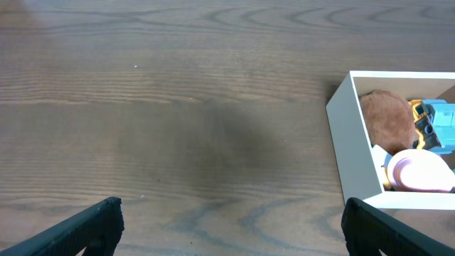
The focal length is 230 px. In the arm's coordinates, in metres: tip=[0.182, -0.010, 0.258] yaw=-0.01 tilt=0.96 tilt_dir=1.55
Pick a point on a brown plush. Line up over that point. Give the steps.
Brown plush: at (386, 107)
Going straight down, the gripper lands at: (225, 241)
Error right in the image ≈ 0.235 m
Error up in the image ≈ 0.175 m
Image right, in the arm's axes = (cos(yaw), sin(yaw)) = (cos(-0.01), sin(-0.01)) = (1.000, -0.010)
Image up, in the arm's axes = (-sin(yaw), cos(yaw)) = (0.010, 1.000)
Move = error right × image right + error up × image up = 0.235 × (1.000, -0.010) + 0.175 × (0.010, 1.000) = (0.237, 0.173) m
New position = tip + move = (0.182, -0.010) + (0.237, 0.173) = (0.419, 0.163) m
Distance to move = √(0.237² + 0.173²) = 0.293 m
Already lined up (within 0.02 m)? 0.293 ≥ 0.02, so no
